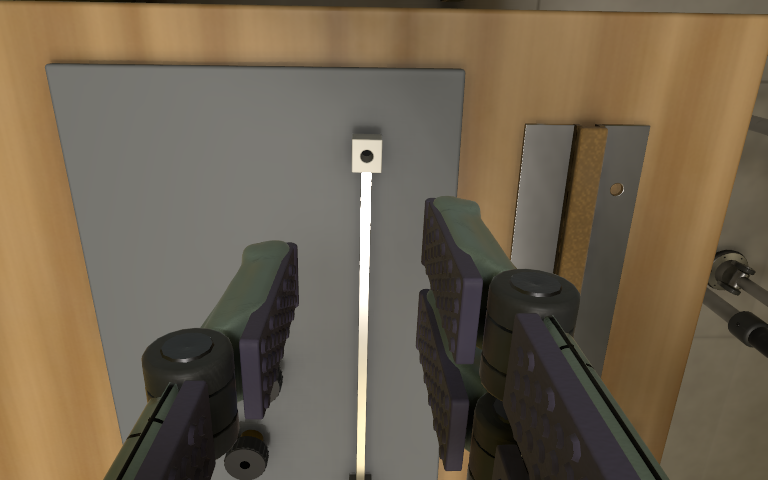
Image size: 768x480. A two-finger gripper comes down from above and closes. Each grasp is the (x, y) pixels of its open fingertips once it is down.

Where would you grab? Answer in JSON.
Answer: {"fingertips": [[332, 149], [401, 150]]}

